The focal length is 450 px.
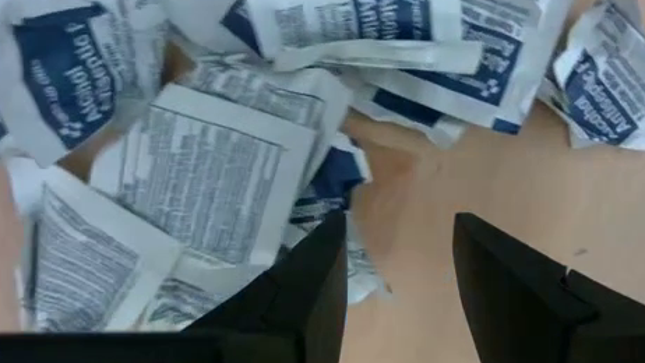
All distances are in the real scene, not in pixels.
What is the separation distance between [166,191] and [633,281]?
131mm

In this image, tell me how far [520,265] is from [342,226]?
1.46 inches

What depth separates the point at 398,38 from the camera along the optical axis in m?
0.107

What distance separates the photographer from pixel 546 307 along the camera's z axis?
62 mm

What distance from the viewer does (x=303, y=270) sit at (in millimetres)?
77

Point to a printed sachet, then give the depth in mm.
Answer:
(225,178), 113 mm

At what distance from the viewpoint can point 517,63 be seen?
110mm

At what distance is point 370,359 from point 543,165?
0.243 ft

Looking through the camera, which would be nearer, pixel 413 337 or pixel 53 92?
pixel 53 92

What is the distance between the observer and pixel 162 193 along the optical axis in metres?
0.117

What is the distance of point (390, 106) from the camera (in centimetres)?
11.8

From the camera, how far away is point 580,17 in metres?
0.114

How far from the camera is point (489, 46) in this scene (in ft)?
0.359

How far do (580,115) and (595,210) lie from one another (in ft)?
0.091

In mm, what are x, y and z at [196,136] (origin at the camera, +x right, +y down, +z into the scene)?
(-30, -11, 112)

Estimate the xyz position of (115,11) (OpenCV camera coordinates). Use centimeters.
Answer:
(-4.7, -3.9, 10.8)

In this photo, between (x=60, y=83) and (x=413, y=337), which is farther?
(x=413, y=337)
